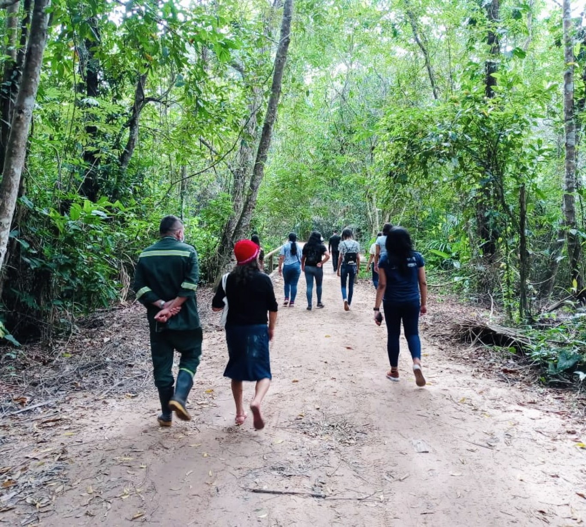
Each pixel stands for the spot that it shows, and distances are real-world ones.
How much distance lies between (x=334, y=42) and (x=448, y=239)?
9.27 meters

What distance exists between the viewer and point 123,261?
9.16 meters

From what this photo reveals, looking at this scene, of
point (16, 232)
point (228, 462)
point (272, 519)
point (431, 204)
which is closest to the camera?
point (272, 519)

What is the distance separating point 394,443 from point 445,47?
1361 cm

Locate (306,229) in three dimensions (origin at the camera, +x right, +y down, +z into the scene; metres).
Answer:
(1.03, -2.62, 32.50)

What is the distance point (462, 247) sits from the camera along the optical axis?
10.0 meters

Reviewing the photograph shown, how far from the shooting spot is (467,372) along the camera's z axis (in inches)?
231

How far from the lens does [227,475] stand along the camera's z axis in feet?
10.6

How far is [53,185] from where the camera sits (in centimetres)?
707

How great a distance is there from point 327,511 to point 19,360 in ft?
15.7

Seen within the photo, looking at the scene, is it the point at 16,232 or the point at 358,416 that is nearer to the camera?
the point at 358,416

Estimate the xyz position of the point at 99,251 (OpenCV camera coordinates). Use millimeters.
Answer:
(-3022, -187, 6648)

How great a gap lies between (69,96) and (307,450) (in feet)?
23.5

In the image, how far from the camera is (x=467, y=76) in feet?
34.2

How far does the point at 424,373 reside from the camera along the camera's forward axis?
5773 millimetres

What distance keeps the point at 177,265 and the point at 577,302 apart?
694 cm

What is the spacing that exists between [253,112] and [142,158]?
10.3 ft

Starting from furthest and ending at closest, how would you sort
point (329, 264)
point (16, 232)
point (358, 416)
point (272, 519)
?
point (329, 264), point (16, 232), point (358, 416), point (272, 519)

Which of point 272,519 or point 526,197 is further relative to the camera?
point 526,197

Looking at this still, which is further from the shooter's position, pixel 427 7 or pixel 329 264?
pixel 329 264

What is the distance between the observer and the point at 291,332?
7711 millimetres

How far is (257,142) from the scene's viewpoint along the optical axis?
45.8ft

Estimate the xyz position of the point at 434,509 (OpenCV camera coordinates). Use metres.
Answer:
(0.95, 1.66, 2.87)
